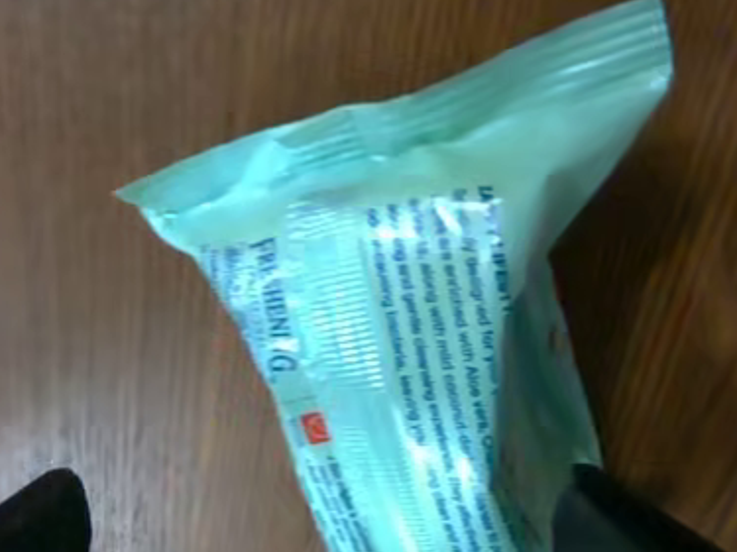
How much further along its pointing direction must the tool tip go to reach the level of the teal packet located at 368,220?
0.011 metres.
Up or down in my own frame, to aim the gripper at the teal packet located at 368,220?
Up.
